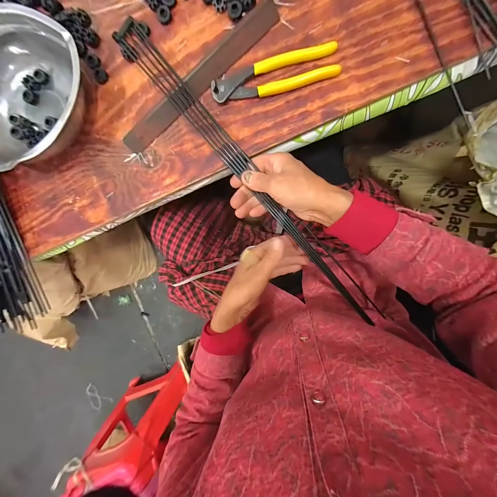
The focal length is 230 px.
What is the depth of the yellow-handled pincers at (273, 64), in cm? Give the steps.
Edge pixels: (212, 96), (338, 47)
Real span: about 17.9 cm
Span in pixels = sqrt((338 - 212)^2 + (96 - 47)^2) = 135 px
Depth = focal length * real span / span in pixels = 230 * 17.9 / 135 = 30.5 cm
